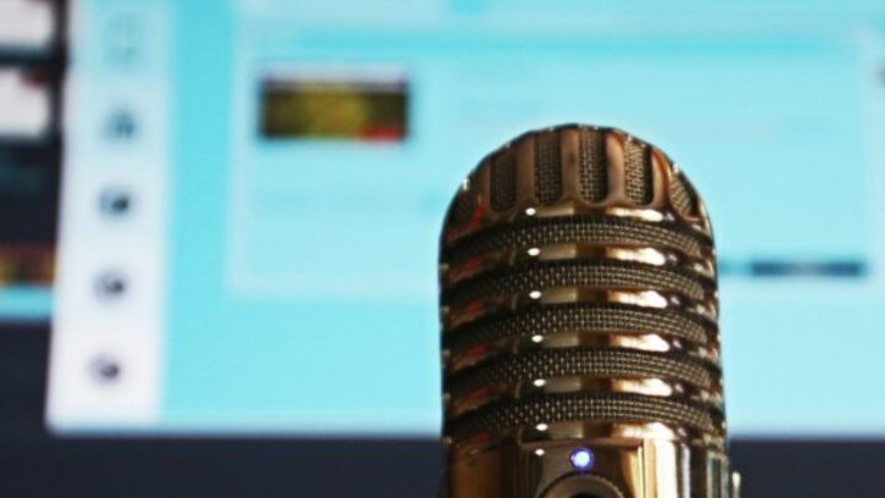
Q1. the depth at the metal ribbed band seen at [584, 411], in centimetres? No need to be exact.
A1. I'd say 43 centimetres.

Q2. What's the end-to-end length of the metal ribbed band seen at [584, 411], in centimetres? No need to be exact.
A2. Best guess, 5 centimetres.

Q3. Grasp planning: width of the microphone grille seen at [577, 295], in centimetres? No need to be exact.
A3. The microphone grille seen at [577, 295]: about 5 centimetres.

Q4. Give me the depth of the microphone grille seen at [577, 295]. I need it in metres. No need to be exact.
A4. 0.43 metres, roughly.

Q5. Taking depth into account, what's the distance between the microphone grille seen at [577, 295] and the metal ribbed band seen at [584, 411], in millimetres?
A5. Estimated: 21 millimetres.

